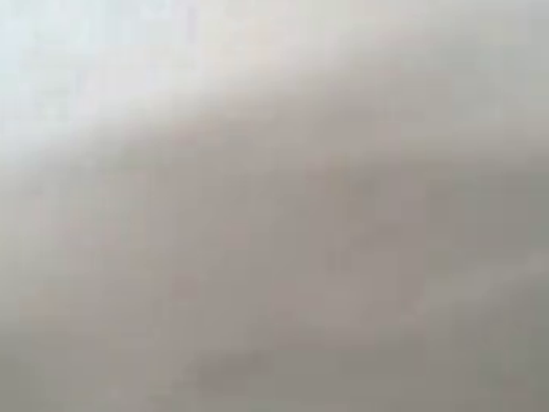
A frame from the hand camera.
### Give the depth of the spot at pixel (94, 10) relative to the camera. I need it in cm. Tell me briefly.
Estimated at 17.7 cm.

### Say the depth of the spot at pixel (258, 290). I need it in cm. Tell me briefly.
About 19.2 cm.

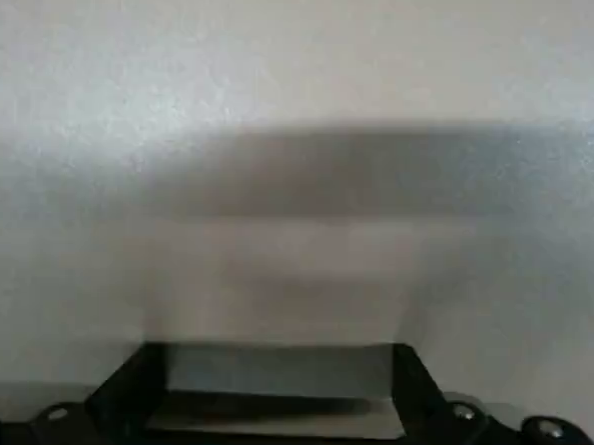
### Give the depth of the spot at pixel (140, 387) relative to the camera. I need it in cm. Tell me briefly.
Estimated at 12.2 cm.

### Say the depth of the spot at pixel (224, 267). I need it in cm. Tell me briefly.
About 13.7 cm.

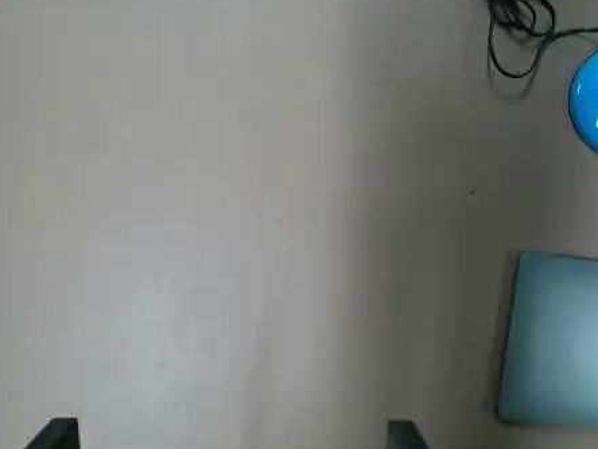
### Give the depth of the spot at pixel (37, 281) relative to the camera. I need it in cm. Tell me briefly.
Estimated at 63.9 cm.

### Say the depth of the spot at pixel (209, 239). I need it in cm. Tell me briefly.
About 65.2 cm.

